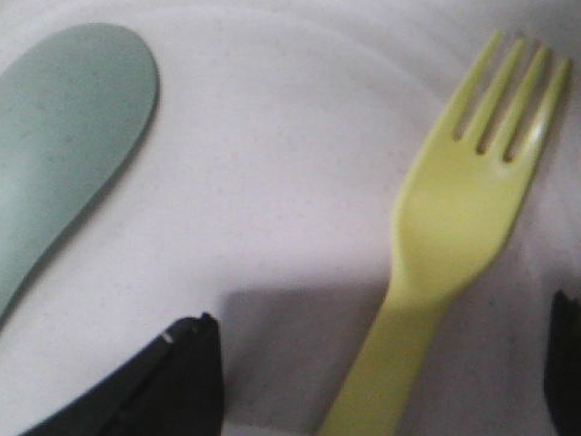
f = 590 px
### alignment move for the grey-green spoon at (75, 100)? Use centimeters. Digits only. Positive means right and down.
(-6.9, -4.4)

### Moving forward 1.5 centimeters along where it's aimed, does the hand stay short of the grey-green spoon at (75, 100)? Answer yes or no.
yes

